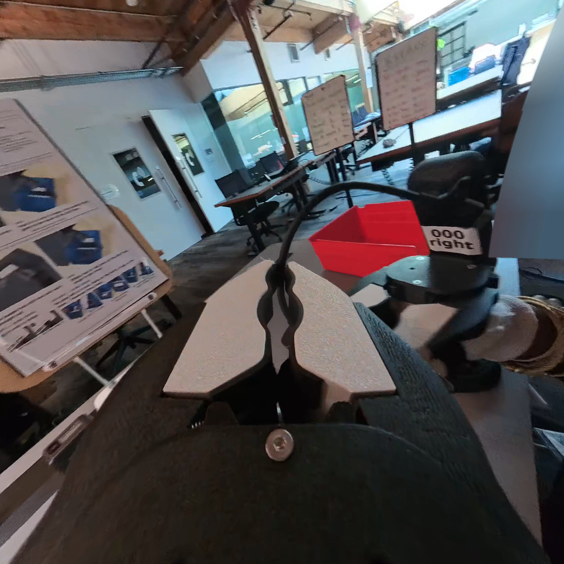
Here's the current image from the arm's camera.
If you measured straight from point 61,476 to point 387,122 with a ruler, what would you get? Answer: About 1.70 m
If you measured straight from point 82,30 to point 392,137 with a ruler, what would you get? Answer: About 4.33 m
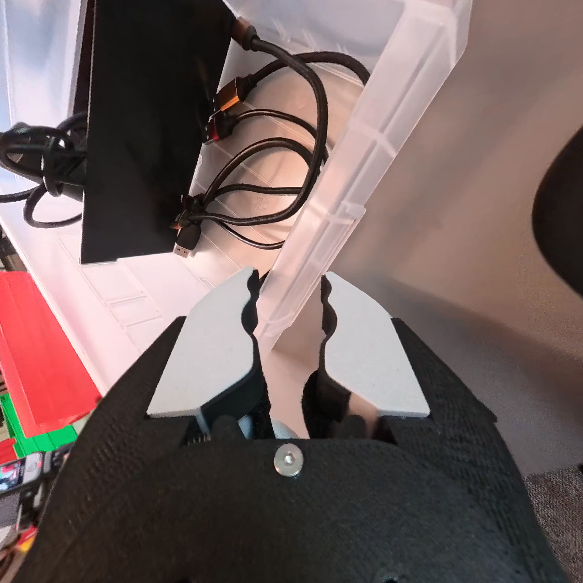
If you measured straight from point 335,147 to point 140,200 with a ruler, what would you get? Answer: About 0.15 m
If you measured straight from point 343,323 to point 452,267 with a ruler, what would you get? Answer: About 0.07 m
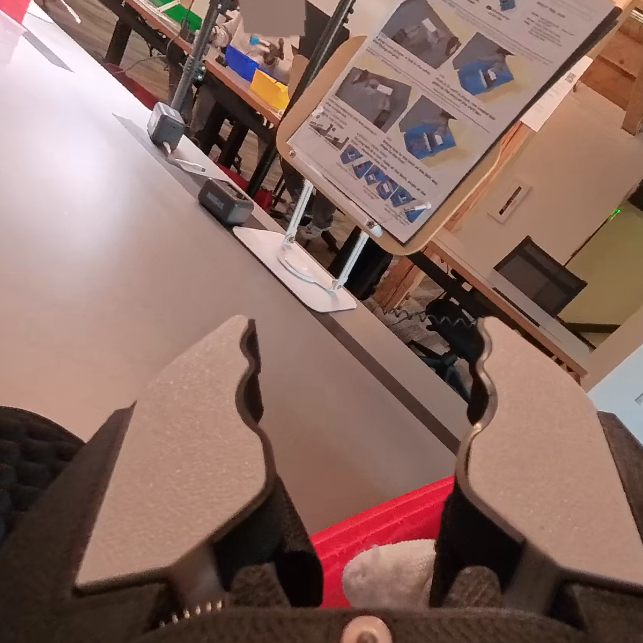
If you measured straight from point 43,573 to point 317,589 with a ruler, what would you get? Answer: About 0.18 m
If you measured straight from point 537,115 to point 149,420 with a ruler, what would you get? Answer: About 3.00 m
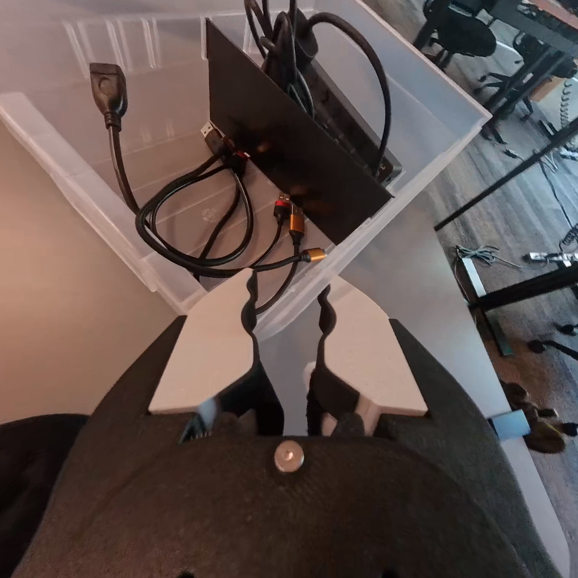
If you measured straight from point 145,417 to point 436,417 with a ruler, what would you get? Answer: About 0.07 m
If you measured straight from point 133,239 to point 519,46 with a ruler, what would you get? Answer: About 3.86 m
